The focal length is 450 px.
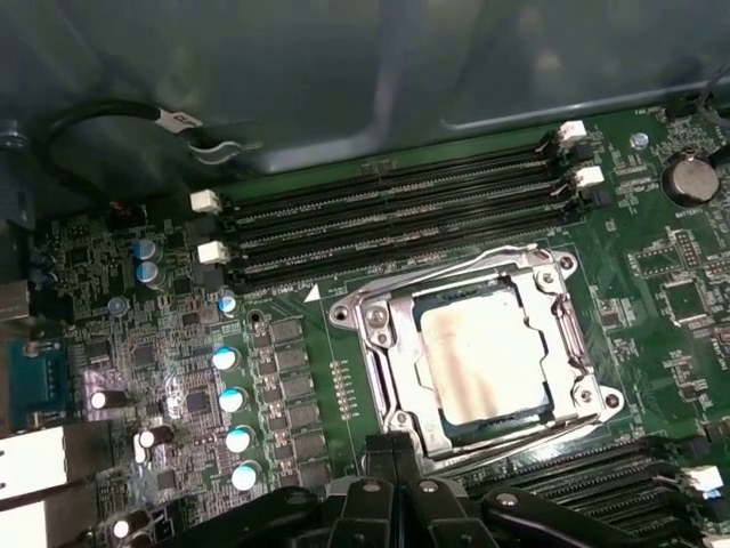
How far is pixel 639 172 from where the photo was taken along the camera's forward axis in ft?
0.65

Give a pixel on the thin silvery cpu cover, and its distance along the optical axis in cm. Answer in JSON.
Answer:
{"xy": [456, 275], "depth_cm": 17.9}

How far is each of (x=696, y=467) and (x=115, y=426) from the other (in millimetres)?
210

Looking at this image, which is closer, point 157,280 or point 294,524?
point 294,524

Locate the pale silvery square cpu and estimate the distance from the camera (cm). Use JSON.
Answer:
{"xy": [485, 354], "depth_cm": 16.6}

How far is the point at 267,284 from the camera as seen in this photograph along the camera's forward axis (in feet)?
0.57

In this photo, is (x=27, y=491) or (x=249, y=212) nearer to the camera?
(x=27, y=491)

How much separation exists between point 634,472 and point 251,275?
0.16m

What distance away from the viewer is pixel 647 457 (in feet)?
0.54

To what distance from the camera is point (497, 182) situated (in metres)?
0.19

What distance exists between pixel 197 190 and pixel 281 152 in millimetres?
38

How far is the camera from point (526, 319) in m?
0.17

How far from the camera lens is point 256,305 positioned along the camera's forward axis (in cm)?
17.4

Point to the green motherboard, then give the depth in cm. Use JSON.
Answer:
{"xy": [672, 287], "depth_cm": 18.5}

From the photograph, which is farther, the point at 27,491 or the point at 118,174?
the point at 118,174

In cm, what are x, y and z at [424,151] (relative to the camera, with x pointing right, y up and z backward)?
(2.6, 5.4, -19.2)

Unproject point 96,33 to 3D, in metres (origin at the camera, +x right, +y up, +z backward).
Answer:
(-0.065, 0.060, -0.109)

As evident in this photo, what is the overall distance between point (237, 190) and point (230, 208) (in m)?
0.01

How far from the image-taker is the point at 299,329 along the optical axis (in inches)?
6.61

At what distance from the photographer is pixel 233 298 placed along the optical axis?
166 millimetres
